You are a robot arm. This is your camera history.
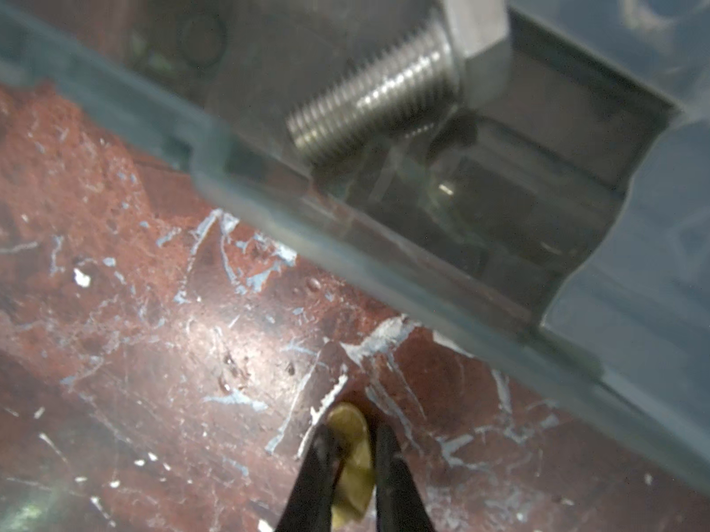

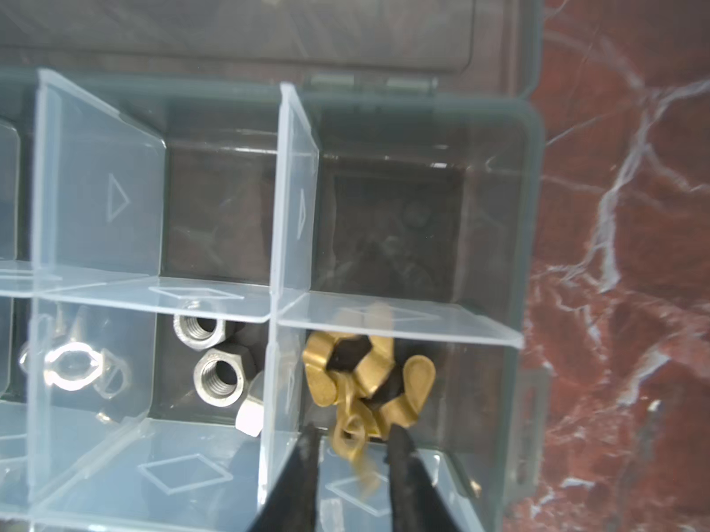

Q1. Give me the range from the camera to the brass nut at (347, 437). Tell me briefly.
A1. Close to 5.0 inches.

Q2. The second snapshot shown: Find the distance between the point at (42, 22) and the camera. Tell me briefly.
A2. Maybe 5.6 inches.

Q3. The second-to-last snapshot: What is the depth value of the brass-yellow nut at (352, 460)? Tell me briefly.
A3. 3.6 inches, roughly.

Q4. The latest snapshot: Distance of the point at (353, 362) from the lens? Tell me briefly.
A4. Estimated at 5.4 inches.

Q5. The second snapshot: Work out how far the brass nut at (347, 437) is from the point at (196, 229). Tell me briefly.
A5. It's about 4.4 inches.

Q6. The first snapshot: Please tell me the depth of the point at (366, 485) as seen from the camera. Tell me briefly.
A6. That's 3.6 inches.

